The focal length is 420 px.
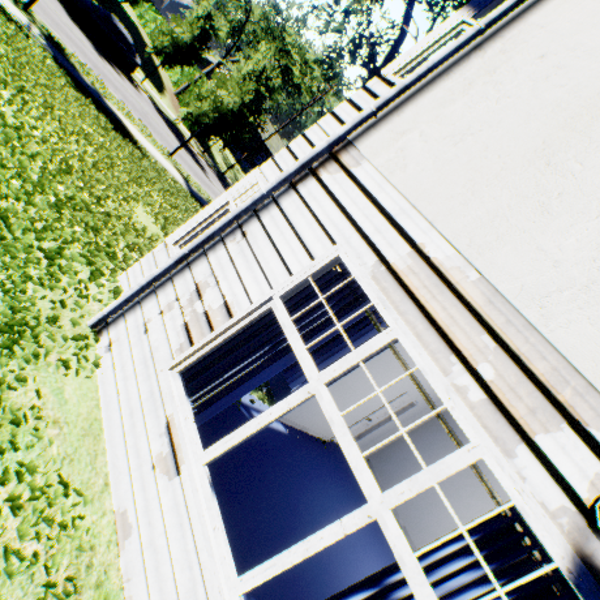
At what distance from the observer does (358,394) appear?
8879 mm

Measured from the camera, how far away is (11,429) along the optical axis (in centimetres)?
300

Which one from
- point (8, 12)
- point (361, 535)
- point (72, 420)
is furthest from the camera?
point (8, 12)

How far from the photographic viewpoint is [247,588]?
9.18 feet

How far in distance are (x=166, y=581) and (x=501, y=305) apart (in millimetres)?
3073

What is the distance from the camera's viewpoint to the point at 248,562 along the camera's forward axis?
4674 mm

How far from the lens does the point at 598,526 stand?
71.4 inches

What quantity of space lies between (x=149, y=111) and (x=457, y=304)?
26900mm

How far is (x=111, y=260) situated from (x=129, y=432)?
3110mm

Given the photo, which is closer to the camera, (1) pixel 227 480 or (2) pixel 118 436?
(2) pixel 118 436

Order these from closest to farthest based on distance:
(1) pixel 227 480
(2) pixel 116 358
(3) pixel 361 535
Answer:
(2) pixel 116 358 < (1) pixel 227 480 < (3) pixel 361 535

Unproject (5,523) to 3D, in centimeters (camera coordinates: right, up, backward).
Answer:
(-191, -145, -261)

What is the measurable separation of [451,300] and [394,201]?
3.50ft

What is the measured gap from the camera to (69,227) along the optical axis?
18.5 feet

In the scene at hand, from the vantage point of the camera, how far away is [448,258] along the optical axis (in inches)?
125

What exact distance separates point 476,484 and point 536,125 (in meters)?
10.3

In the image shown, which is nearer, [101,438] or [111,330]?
[101,438]

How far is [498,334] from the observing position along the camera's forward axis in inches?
110

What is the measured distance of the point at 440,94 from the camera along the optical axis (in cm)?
392

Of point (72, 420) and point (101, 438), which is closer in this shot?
point (72, 420)

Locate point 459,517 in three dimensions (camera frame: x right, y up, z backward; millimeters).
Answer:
(4046, -5551, -10994)

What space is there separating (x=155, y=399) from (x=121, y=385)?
0.52 metres

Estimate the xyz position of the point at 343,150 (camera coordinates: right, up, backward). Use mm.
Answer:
(419, 1479, -4147)
